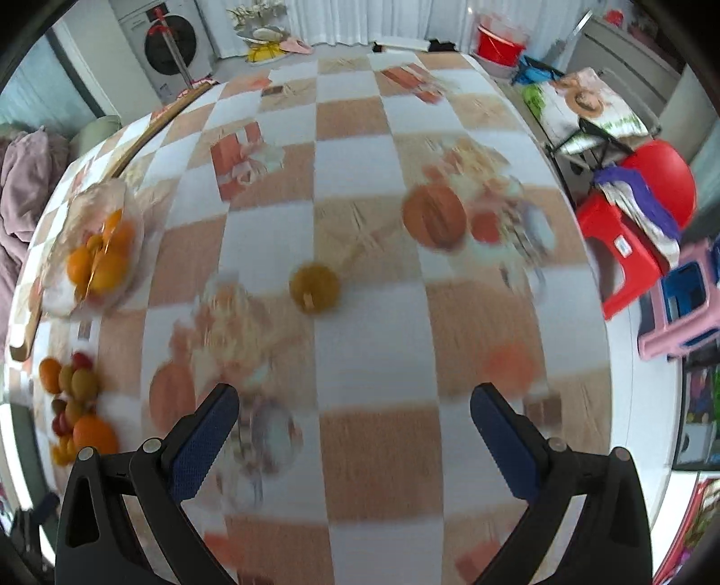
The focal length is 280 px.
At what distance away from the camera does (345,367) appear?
143 millimetres

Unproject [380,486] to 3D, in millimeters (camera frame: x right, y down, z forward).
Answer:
(14, 93, 122)

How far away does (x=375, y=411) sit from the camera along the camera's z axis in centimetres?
13.5

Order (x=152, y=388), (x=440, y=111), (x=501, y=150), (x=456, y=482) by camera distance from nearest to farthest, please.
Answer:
(x=456, y=482), (x=152, y=388), (x=501, y=150), (x=440, y=111)

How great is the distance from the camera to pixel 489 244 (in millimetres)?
152

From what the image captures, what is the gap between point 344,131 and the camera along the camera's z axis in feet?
0.645

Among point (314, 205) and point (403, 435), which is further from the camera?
point (314, 205)

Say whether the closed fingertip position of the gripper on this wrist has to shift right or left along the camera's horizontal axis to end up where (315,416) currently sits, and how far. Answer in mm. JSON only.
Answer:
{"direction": "left", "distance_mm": 21}

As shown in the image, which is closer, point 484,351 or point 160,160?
point 484,351

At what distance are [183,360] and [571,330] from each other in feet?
0.787

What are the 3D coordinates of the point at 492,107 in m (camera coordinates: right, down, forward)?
(0.136, -0.194, 0.191)

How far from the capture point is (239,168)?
0.192 meters

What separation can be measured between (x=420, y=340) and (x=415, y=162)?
129 mm

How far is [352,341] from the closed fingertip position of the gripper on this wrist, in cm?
2.5

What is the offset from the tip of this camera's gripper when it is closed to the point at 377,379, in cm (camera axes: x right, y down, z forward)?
(1.1, 0.1, 1.0)

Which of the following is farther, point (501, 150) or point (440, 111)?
point (440, 111)

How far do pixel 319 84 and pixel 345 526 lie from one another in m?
0.377

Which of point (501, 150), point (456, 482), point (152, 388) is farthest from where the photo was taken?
point (501, 150)

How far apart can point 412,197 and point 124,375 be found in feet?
0.791

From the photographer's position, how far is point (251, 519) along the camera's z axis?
0.118 meters

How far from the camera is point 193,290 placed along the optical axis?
0.162 m

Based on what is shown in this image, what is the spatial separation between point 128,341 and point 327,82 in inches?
12.27

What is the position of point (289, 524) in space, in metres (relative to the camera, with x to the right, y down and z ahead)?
(-0.036, 0.122, 0.117)

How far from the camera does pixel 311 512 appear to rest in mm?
119

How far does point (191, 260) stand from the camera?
169 millimetres

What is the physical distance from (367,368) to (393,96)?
24.6 cm

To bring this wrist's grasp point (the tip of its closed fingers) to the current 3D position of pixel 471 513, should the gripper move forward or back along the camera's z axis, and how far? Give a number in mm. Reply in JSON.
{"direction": "back", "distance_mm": 19}
